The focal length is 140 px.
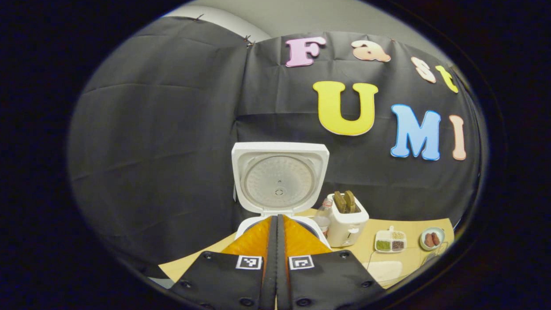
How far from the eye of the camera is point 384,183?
0.585m

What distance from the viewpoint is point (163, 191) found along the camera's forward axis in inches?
21.79

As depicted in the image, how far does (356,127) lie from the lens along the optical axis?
0.637m

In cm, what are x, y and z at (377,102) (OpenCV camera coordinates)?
(54.8, -32.3, 55.9)

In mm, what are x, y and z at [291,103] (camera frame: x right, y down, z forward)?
(92, -343, 773)

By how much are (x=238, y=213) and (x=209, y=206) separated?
0.898 ft

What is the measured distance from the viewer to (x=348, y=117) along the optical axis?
0.652 m

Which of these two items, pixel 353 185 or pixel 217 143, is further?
pixel 217 143

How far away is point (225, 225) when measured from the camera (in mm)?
867

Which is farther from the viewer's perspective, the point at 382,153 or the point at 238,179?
the point at 382,153

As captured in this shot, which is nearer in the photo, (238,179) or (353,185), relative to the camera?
(238,179)

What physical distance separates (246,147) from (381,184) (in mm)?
727

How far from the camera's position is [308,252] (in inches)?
3.03

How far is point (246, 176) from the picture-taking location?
0.377 meters

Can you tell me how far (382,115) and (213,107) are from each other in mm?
977

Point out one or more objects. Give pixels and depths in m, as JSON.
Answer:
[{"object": "white rice cooker", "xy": [279, 193], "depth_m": 0.411}]

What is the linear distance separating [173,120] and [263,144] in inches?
23.32

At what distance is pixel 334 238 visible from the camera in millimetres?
401
